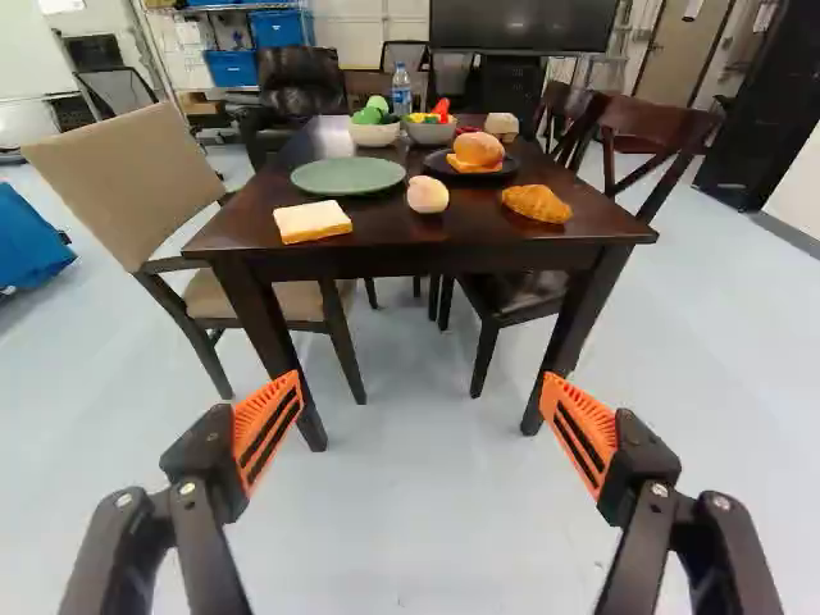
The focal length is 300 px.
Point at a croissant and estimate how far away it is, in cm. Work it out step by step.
Location: (533, 201)
Edge pixels: (504, 189), (572, 214)
Size in the image = sqrt((572 - 504)^2 + (214 - 189)^2) = 72 px
Actual size ≈ 13.4 cm
Distance from the camera = focal length * actual size / size in the image = 300 * 13.4 / 72 = 55.8 cm
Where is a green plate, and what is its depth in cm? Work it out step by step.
Location: (335, 176)
Edge pixels: (291, 176), (404, 176)
Size in the image = 404 - 291 = 113 px
Actual size ≈ 24.7 cm
Distance from the camera = focal length * actual size / size in the image = 300 * 24.7 / 113 = 65.6 cm
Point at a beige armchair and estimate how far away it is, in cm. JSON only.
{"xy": [132, 173], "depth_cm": 70.0}
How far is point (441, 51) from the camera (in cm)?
298.9
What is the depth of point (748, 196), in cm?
237.0
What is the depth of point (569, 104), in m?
1.02
